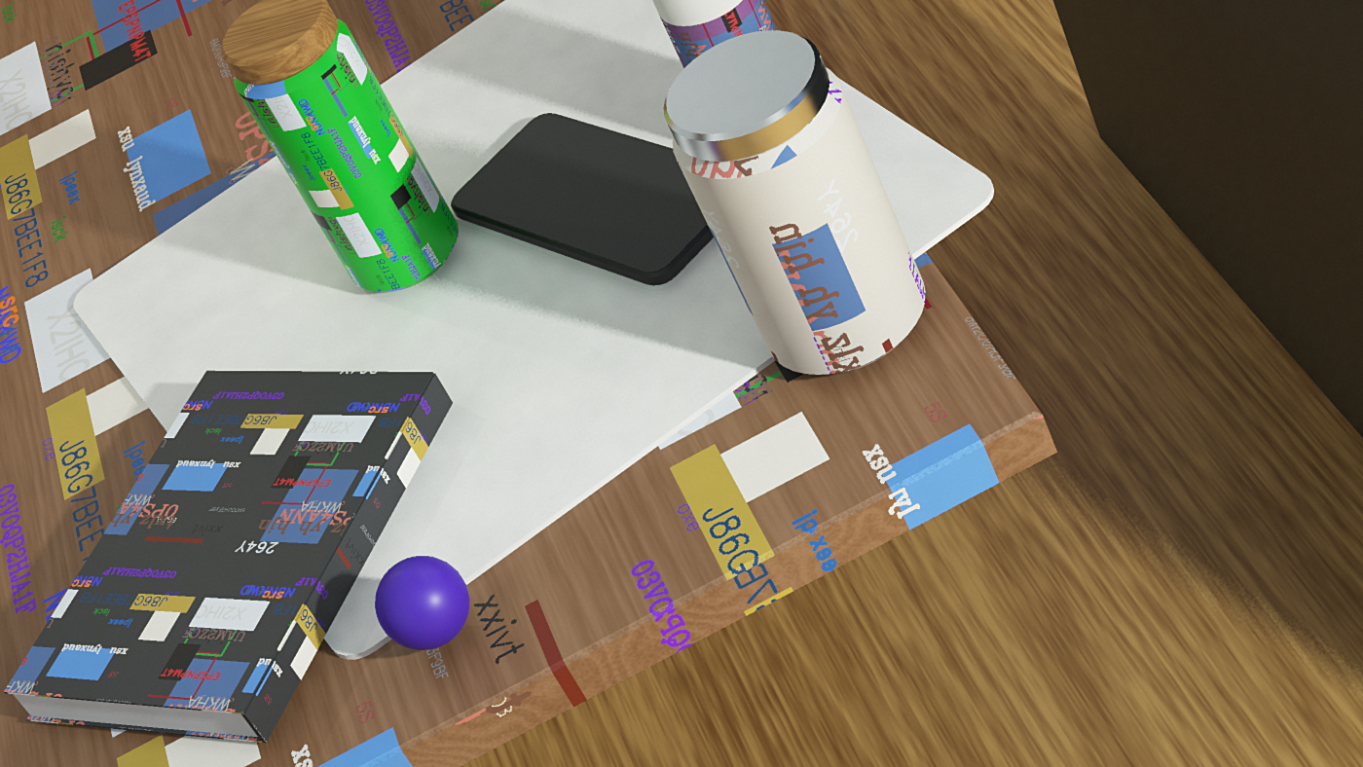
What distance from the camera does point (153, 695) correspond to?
3.749 ft

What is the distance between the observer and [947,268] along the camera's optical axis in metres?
2.316

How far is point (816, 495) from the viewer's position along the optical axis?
1.115 metres

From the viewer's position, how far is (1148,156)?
2.218 meters

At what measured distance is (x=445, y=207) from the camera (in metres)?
1.322

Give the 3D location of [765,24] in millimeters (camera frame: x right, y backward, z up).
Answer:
(40, -1258, 169)

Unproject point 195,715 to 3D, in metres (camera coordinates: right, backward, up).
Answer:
(-0.207, -1.136, -0.142)

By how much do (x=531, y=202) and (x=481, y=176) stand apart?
45mm

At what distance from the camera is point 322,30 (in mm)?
1234

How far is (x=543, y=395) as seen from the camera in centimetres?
122.4

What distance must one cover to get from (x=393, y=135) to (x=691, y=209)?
148 mm

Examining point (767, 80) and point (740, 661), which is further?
point (740, 661)

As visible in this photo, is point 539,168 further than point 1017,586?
No

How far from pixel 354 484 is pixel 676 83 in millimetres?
239

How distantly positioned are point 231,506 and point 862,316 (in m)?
0.306

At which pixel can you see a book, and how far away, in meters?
(232, 553), 1.192 meters

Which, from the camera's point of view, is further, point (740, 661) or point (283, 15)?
point (740, 661)

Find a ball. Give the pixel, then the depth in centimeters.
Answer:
[422, 602], 110.3 centimeters

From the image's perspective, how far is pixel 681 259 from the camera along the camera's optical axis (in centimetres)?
124.8
